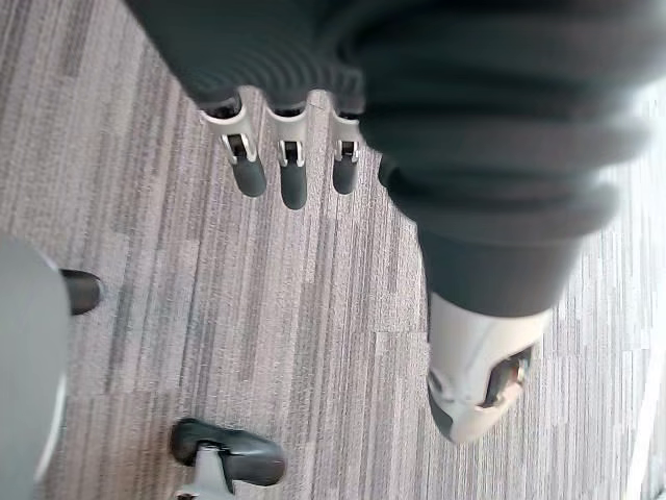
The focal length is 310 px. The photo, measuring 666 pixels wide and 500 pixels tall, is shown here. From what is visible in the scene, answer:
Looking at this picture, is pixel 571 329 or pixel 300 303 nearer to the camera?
pixel 300 303

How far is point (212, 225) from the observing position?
1.846ft

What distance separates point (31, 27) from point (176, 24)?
0.62 metres

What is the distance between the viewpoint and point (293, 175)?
0.731ft

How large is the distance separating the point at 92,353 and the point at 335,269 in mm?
432

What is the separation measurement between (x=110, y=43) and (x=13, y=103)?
16.8 centimetres

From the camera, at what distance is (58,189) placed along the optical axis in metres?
0.47

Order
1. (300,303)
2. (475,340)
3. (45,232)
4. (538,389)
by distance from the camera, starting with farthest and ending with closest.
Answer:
1. (538,389)
2. (300,303)
3. (45,232)
4. (475,340)

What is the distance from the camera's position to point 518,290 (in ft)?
0.21

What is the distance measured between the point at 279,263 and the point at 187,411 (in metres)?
0.30

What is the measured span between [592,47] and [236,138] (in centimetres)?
13.5

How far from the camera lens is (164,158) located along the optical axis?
1.740 feet

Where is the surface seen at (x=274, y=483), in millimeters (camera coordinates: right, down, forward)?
(-123, 416, 579)

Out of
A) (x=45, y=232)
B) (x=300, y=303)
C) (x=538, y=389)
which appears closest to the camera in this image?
(x=45, y=232)

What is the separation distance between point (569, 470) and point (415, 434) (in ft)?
2.45

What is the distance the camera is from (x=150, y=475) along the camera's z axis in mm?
509

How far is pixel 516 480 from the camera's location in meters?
0.92

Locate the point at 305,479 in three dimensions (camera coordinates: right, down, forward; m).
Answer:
(-0.071, 0.440, 0.624)

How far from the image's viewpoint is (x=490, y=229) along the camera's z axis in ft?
0.19

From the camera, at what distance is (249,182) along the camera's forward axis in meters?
0.20

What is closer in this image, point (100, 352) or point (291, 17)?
point (291, 17)

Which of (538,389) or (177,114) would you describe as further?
(538,389)

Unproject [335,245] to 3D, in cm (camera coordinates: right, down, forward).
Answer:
(-1.2, -2.8, 66.9)
